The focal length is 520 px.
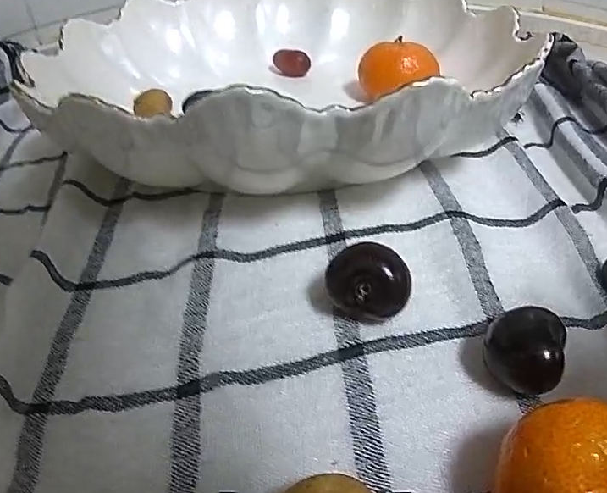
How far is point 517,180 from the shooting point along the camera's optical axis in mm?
241

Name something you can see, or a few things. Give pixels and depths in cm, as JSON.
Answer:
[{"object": "checked cloth", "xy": [66, 392], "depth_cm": 15.5}, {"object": "white bowl", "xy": [286, 146], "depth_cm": 18.0}, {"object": "red grape", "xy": [292, 62], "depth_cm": 33.7}, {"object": "small yellow fruit", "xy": [152, 102], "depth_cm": 28.7}]

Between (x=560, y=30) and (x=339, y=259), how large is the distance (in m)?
0.392

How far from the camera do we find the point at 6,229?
23.9 centimetres

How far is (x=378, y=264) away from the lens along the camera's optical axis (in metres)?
0.167

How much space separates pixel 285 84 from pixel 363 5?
10.1 centimetres

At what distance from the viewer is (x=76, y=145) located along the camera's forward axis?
207mm

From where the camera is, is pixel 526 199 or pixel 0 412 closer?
pixel 0 412

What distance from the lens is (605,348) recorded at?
159 millimetres

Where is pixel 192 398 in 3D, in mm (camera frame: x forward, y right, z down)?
(151, -34, 45)

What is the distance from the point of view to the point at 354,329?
17.1 cm

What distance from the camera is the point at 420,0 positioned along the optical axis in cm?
34.4

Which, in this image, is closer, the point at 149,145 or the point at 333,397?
the point at 333,397

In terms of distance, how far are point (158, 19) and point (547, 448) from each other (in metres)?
0.356

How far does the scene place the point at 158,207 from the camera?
0.771 feet

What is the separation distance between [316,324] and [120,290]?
0.078 meters

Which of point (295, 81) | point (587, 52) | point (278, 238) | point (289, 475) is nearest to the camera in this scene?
point (289, 475)

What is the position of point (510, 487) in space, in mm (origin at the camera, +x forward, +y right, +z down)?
(101, 47, 52)
